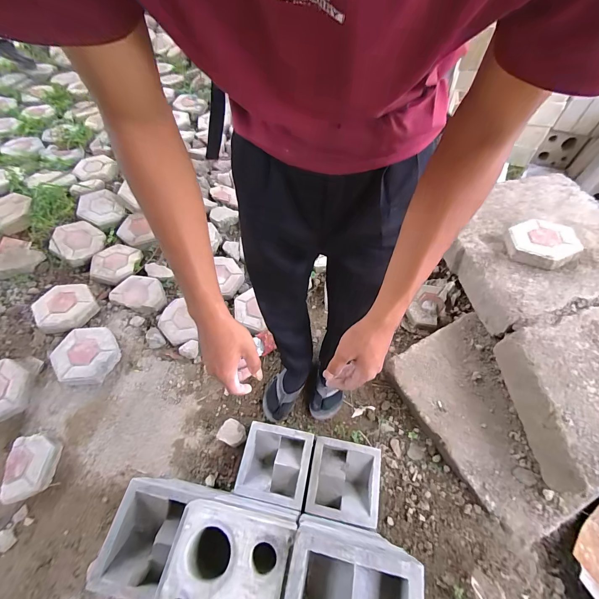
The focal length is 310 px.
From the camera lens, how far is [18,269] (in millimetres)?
1278

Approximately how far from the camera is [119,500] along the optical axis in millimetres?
955

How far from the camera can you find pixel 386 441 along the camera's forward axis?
1027mm

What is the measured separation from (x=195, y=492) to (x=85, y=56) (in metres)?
0.827

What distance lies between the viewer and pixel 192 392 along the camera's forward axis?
1113 mm

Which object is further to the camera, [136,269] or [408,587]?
[136,269]

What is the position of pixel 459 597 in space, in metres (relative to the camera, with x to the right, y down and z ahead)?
(0.415, 0.776, 0.799)

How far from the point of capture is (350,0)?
0.588 ft

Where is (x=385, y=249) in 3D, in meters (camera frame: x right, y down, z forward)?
(0.154, -0.089, 0.548)

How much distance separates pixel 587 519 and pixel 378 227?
1.092 meters

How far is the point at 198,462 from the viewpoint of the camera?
1004 millimetres

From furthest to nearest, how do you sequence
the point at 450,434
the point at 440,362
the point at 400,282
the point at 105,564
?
the point at 440,362 > the point at 450,434 > the point at 105,564 > the point at 400,282

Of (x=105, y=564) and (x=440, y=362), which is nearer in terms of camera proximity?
(x=105, y=564)

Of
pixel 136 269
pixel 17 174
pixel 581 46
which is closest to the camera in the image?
pixel 581 46

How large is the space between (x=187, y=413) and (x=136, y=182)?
921 millimetres

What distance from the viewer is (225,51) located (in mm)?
239

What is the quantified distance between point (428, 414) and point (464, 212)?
818mm

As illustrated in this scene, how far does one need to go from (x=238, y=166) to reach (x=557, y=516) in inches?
46.36

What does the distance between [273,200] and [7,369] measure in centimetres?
117.0

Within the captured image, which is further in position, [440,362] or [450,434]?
[440,362]

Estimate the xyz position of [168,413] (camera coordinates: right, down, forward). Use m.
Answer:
(-0.459, 0.397, 1.075)

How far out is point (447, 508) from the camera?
913 mm

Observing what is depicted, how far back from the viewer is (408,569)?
0.474 metres
